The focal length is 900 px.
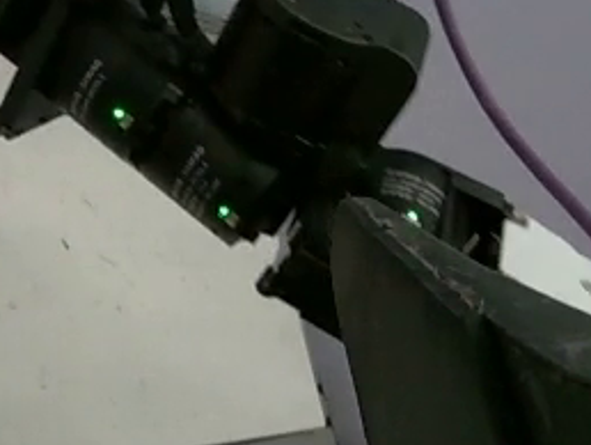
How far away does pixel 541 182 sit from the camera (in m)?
0.766

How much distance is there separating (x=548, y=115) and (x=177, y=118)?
0.513 metres

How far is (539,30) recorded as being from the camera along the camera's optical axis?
31.47 inches

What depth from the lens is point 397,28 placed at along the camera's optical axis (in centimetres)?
32.8

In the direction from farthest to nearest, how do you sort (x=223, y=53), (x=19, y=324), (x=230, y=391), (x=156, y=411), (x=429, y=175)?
(x=230, y=391) > (x=156, y=411) > (x=19, y=324) > (x=429, y=175) > (x=223, y=53)

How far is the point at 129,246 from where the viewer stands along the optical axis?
704 mm

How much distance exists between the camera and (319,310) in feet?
1.179

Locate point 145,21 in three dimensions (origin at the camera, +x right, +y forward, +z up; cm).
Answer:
(-6.0, 35.6, 8.1)

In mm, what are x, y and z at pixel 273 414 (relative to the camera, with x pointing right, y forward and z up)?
(-21, 784, -158)

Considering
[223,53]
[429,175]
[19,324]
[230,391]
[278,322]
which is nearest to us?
[223,53]

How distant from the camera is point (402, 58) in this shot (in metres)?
0.320

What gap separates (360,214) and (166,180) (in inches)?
9.10

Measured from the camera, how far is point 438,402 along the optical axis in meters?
0.110

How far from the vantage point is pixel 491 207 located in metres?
0.390

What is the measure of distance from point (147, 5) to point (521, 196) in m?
0.512

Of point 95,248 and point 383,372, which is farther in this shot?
point 95,248

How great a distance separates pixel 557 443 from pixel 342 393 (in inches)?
31.57

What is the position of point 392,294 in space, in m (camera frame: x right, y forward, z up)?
(0.012, 0.124, -0.009)

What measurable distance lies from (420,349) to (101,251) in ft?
1.917

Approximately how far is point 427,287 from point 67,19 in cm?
28.1

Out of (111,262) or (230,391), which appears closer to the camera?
(111,262)

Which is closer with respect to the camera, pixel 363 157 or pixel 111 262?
pixel 363 157

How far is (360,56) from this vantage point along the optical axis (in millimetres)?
315
